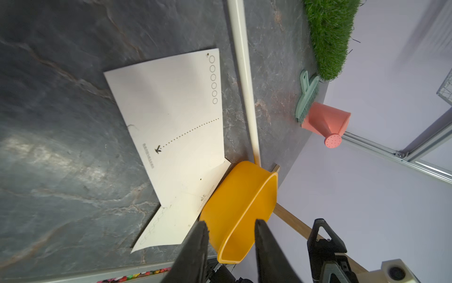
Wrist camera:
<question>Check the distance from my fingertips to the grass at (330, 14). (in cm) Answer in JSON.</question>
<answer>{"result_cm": 31.4}</answer>
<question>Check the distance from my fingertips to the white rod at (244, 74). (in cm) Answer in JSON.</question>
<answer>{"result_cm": 14.4}</answer>
